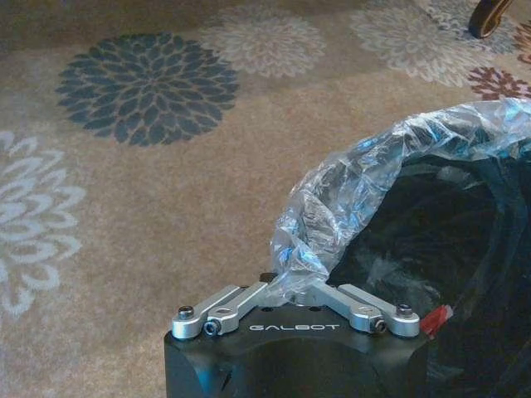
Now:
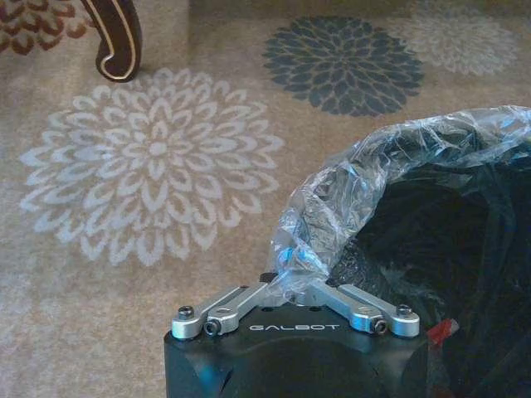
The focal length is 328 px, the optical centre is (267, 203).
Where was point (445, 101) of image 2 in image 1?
[261, 109]
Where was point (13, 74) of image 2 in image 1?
out of view
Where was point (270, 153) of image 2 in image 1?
[69, 209]
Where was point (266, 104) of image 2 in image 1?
[63, 149]
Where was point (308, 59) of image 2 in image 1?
[112, 87]
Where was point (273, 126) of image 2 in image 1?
[72, 175]
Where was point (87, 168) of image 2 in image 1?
out of view
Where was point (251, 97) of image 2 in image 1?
[43, 145]
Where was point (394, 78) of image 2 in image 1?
[208, 93]
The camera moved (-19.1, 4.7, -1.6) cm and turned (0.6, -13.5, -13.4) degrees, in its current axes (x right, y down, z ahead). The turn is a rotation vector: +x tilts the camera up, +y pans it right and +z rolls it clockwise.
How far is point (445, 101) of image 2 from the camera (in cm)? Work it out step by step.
Match in image 1: (261, 109)
Lens distortion: small
Corrected for the turn = (261, 109) rotated by (-0.6, 13.5, 13.4) degrees = (361, 120)
Shift in x = 361 − 445 = -84 px
Pixels from centre = 361 − 267 = 94 px
Depth = (focal length × move right − pixels from centre × move ahead) / shift = (328 × (-19.1) − 94 × (-1.6)) / (-84) = (-6264.8 − (-150.4)) / (-84) = -6114.4 / (-84) = 72.8 cm
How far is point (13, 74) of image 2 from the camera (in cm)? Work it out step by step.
Match in image 1: out of view, so can't triangulate
Estimated depth ≈ 66.9 cm
